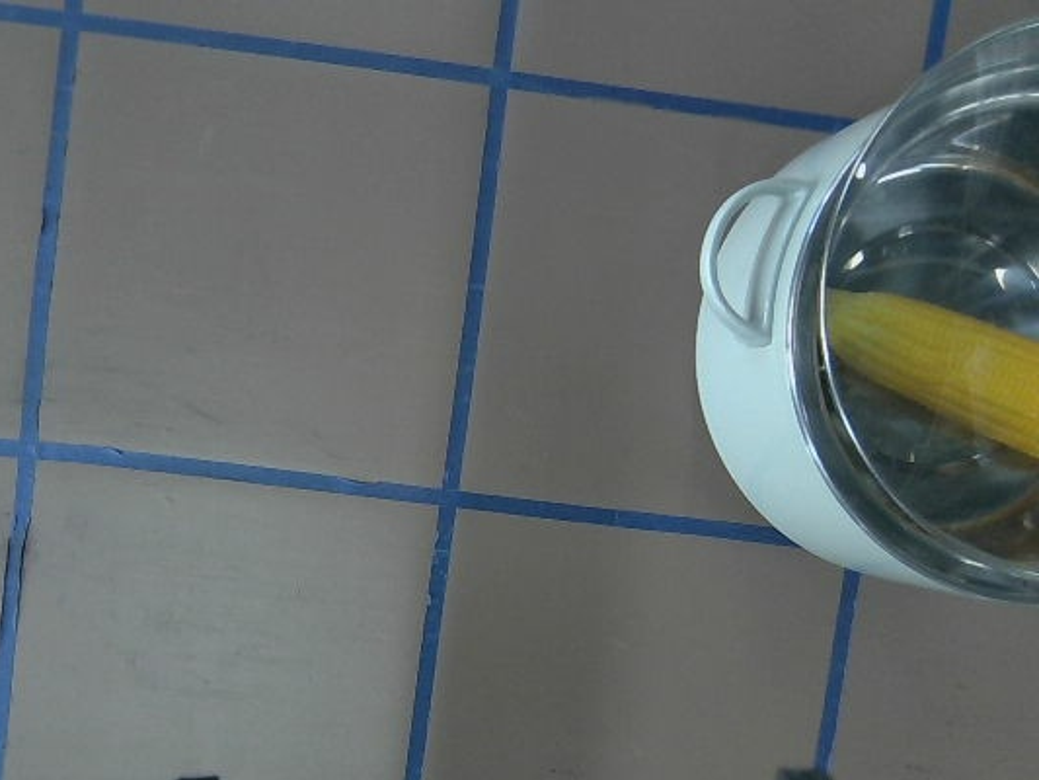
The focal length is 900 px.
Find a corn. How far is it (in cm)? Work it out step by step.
Pixel: (950, 361)
Endpoints: (921, 403), (958, 313)
Size in pixels = √((958 - 921)² + (403 - 313)²) = 97 px
Real size ≈ 4.6 cm
Distance from the camera = focal length × real size / size in pixels = 900 × 4.6 / 97 = 42.7 cm
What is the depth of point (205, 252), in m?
0.507
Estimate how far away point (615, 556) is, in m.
0.523
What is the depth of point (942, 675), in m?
0.532
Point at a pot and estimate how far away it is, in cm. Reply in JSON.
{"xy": [876, 467], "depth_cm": 39.4}
